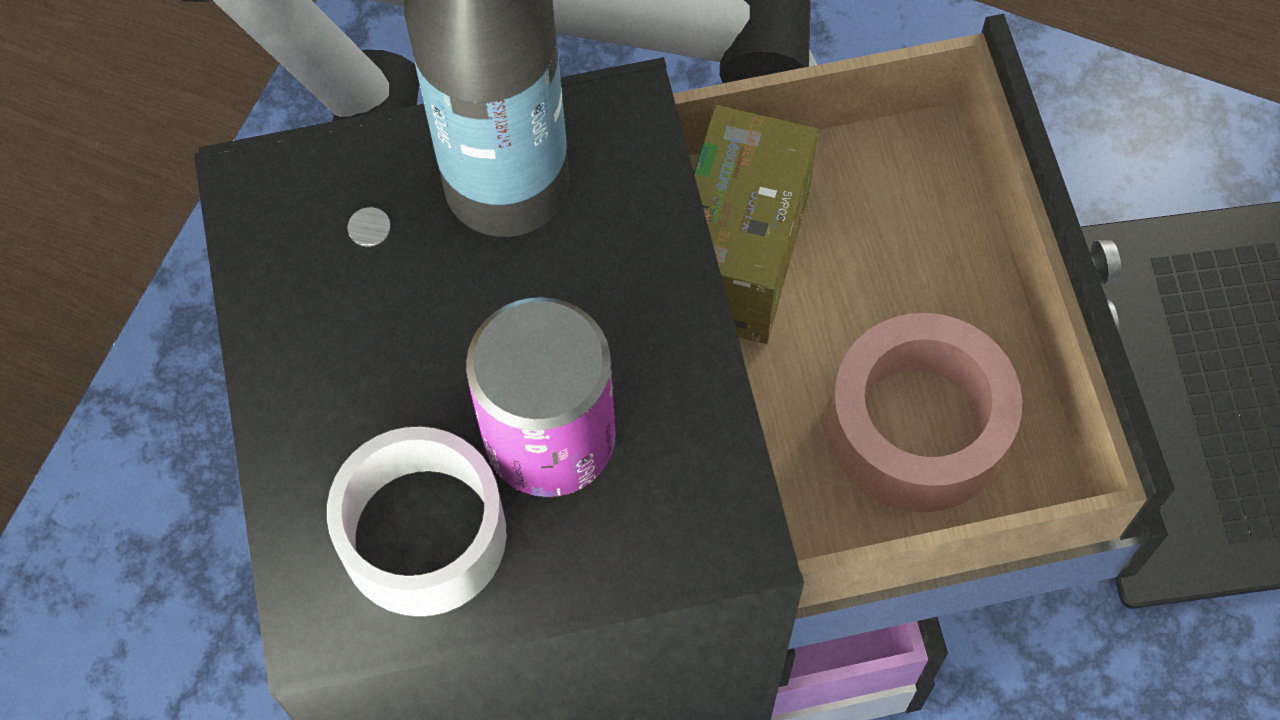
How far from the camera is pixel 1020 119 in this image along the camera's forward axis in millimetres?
1130

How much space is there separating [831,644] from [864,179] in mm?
372

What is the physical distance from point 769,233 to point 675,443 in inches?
5.95

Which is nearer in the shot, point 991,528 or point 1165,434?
point 991,528

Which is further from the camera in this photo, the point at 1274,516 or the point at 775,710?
the point at 1274,516

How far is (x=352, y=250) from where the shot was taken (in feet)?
3.56

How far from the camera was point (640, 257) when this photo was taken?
108.1 cm

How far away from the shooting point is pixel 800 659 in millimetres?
1367

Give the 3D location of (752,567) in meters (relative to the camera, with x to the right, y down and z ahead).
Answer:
(0.062, 0.114, 1.003)

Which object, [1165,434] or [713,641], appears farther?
[1165,434]

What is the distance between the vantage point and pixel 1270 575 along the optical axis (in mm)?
1485

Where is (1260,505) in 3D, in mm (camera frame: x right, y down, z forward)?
(511, 120, 1508)

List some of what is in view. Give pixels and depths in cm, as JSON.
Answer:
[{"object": "can", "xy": [543, 395], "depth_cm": 92.7}]

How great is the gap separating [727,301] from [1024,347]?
212 mm

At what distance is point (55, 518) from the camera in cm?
153.0

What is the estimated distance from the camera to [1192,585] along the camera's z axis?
58.38 inches

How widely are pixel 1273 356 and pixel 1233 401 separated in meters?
0.06

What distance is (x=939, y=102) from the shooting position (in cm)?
122.3
